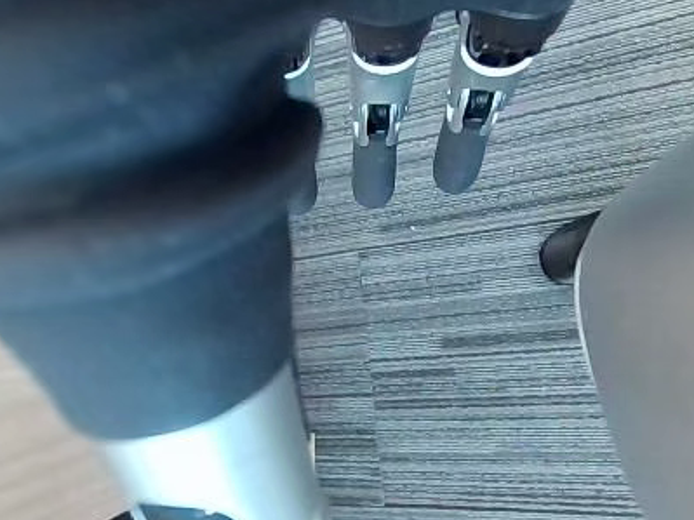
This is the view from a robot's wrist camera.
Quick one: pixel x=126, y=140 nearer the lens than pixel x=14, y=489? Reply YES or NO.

YES.

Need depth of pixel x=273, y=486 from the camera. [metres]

0.057 m.

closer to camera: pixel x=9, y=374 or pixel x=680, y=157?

Pixel x=680, y=157 is in front.

